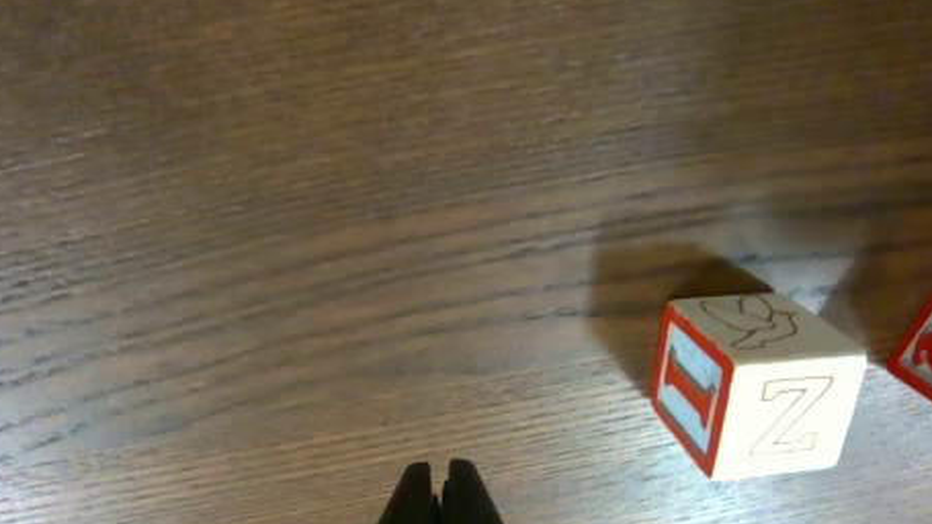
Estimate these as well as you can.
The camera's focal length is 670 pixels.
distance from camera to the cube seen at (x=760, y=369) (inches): 5.2
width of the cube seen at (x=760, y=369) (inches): 1.7
